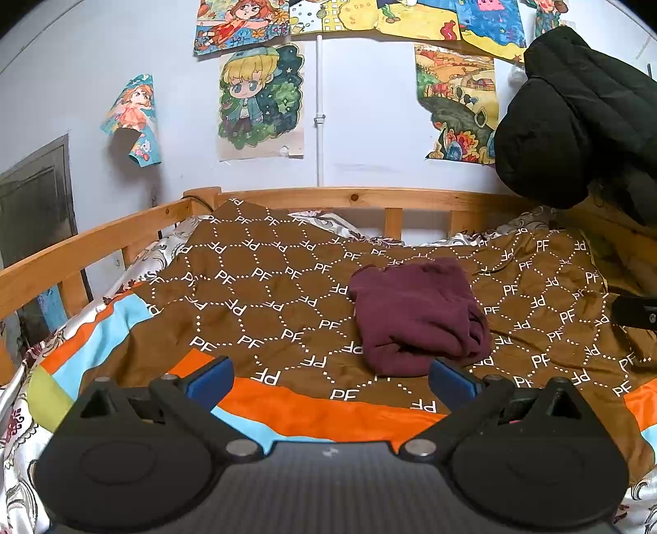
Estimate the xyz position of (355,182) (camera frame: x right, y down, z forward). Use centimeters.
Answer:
(7.0, -29.0, 83.2)

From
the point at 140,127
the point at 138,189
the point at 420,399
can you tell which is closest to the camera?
the point at 420,399

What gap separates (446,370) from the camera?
4.73 inches

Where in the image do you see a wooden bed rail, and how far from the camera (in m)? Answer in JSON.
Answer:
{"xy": [369, 199], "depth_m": 0.786}

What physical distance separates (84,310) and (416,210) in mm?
803

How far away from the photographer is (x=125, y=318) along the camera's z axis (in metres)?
0.31

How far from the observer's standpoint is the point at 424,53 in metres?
0.67

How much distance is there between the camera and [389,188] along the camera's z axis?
0.77 m

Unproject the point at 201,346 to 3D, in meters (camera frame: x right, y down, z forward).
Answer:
(-0.170, 0.080, 0.367)

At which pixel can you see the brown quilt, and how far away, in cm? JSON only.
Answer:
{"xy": [263, 287], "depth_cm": 53.4}

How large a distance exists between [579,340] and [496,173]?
610 millimetres

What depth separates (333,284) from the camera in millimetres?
608

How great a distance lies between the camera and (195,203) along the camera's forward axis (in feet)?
2.53

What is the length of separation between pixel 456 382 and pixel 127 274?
1.796 ft

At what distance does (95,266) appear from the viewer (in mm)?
966

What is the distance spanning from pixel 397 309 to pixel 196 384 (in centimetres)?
34.7

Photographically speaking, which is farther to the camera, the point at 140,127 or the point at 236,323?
the point at 140,127

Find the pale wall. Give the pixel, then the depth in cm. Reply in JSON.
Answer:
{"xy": [369, 136], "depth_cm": 78.1}

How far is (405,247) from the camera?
0.70 m

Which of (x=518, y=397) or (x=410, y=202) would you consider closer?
(x=518, y=397)

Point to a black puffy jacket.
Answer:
(575, 119)
